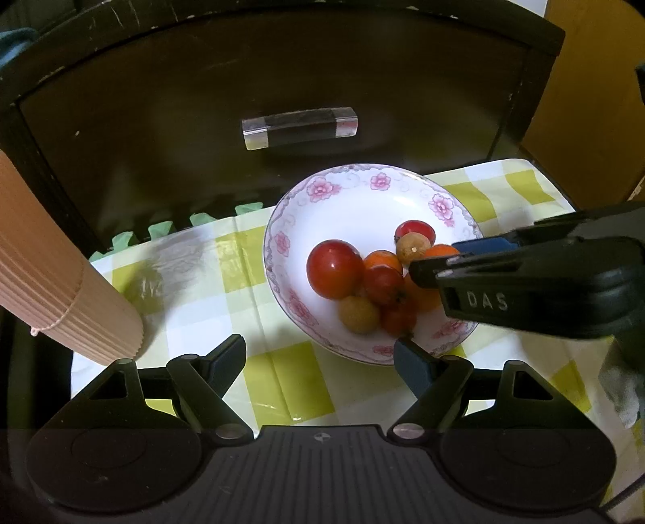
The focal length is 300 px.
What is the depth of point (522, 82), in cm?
21.6
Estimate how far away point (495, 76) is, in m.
0.21
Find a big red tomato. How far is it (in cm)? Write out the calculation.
Position in the image: (335, 274)
Edge pixels: (329, 299), (340, 240)
Apparent size = sqrt((340 - 329)**2 + (299 - 240)**2) = 60 px
Real size ~ 4.3 cm
Depth = focal length * real size / apparent size = 300 * 4.3 / 60 = 21.5 cm
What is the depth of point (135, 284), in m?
0.24
